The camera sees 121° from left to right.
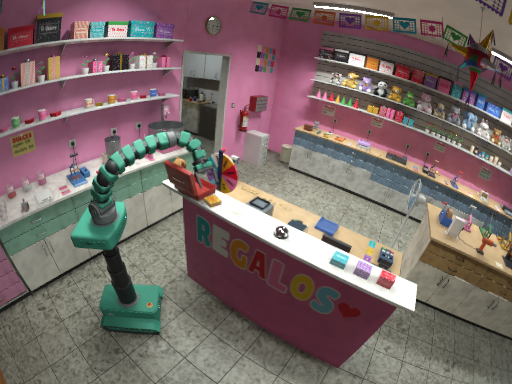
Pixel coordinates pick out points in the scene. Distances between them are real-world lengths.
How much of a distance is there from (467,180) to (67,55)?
6126mm

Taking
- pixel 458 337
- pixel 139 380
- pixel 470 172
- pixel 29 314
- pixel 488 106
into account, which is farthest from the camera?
pixel 470 172

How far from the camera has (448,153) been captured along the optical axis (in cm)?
340.9

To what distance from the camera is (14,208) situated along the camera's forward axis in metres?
1.352

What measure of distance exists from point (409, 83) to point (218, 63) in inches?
163.53

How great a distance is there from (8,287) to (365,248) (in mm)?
3144

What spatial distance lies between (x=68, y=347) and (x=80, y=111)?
2116mm

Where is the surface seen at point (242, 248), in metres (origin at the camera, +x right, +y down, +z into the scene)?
(-0.092, 0.386, 1.623)

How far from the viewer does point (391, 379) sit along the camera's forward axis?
4.626 ft

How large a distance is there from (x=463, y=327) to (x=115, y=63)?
481.1 cm

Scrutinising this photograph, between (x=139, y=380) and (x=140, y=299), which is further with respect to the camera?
(x=140, y=299)

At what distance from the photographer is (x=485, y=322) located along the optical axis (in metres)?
1.623

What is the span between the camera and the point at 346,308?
1.299 metres

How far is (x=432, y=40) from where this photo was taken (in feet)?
8.923

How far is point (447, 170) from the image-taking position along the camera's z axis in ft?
11.528

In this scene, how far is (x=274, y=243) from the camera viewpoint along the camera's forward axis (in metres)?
1.213

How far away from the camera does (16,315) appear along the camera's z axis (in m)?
1.273

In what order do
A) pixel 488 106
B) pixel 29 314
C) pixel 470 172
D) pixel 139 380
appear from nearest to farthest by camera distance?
pixel 139 380 < pixel 29 314 < pixel 488 106 < pixel 470 172

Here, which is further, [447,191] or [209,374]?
[447,191]

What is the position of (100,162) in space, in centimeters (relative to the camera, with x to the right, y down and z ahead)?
(-170.6, -32.4, 227.0)

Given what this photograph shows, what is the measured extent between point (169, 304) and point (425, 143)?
4.647m

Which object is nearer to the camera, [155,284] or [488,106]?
[155,284]

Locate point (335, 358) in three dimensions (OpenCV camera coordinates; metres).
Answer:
(0.626, 1.311, 1.524)
